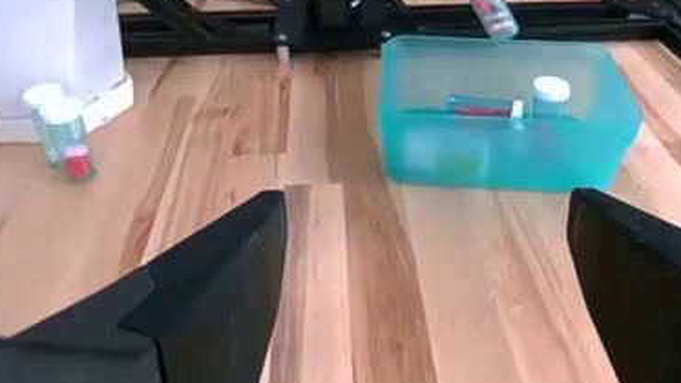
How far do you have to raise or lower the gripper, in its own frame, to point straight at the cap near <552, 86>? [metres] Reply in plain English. The up/down offset of the cap near <552, 86> from the tool axis, in the gripper frame, is 0.081 m down.
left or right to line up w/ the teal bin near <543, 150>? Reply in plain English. To line up with the teal bin near <543, 150>, the gripper must shift right.
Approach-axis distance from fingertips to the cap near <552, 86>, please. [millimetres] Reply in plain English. Counting only the direction the gripper points, the cap near <552, 86> is ahead of the jaw tips by 320 mm.
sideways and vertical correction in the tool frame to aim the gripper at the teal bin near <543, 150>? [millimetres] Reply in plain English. The alignment correction needed for the teal bin near <543, 150> in the gripper's frame is 103 mm to the right and 114 mm down.
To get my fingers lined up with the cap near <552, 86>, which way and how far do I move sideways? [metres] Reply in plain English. The side-to-side move that centers the gripper on the cap near <552, 86> is 0.117 m to the right.
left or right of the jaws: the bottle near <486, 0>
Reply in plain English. To reach the bottle near <486, 0>, the hand has to go right.
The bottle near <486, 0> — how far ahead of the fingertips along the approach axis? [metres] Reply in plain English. Along the tool axis, the bottle near <486, 0> sits beyond the tool tip by 0.328 m.
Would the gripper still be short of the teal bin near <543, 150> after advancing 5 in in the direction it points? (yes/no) yes
